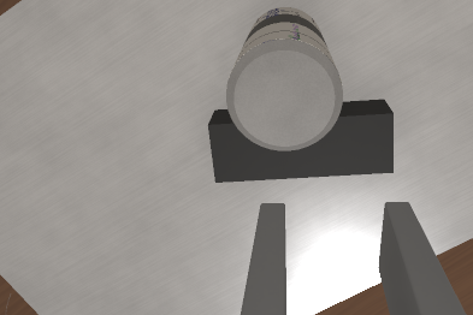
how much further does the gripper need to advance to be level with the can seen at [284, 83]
Around 11 centimeters forward.
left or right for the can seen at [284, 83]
That's left.
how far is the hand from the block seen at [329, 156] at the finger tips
23 centimeters from the fingertips.
